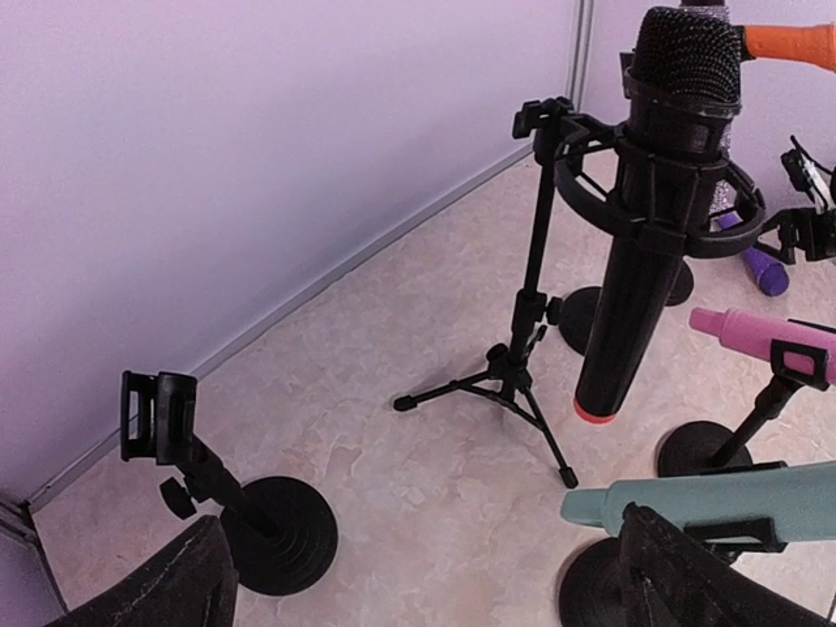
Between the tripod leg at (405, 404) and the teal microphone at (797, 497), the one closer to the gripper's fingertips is the teal microphone.
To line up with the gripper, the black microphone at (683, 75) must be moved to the left in this image.
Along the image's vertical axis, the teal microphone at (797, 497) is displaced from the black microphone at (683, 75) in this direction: down.
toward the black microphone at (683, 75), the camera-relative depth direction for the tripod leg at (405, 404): closer
